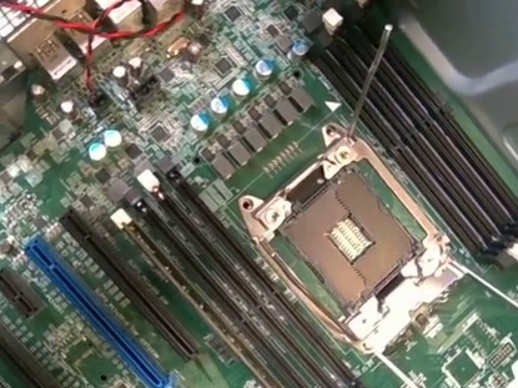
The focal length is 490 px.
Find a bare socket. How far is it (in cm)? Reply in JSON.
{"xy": [350, 233], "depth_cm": 24.8}
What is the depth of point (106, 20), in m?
0.21
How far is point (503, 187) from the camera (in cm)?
25.3
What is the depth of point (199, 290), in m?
0.24
